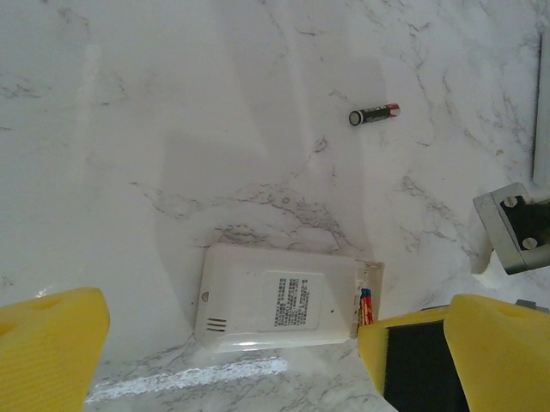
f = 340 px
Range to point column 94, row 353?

9.0 cm

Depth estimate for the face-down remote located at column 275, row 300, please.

17.7 cm

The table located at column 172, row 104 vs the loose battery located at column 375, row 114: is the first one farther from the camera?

No

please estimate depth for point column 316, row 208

21.4 cm

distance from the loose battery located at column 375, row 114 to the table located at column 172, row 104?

13.5 cm

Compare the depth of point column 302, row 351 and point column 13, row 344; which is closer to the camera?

Point column 13, row 344

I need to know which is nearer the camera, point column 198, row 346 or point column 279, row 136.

Point column 198, row 346

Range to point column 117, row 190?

15.5 cm

